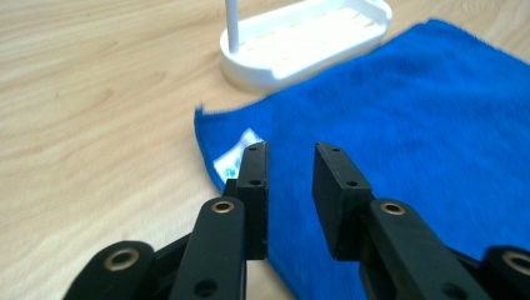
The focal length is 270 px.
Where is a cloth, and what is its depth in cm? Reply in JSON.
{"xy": [405, 125], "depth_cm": 19.4}
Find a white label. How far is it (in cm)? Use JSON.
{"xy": [231, 156], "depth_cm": 17.1}
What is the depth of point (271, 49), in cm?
22.5
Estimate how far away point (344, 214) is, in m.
0.076
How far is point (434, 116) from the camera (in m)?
0.200
